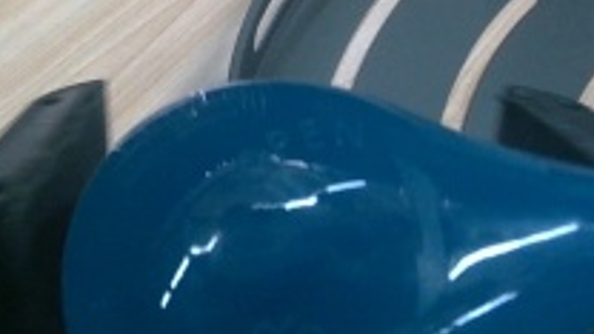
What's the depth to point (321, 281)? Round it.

6 centimeters.

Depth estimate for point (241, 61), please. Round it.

18 centimeters.

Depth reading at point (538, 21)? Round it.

24 centimeters.

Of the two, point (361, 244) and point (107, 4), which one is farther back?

Point (107, 4).

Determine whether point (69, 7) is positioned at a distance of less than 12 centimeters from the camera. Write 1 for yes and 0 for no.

0

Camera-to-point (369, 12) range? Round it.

23 centimeters.

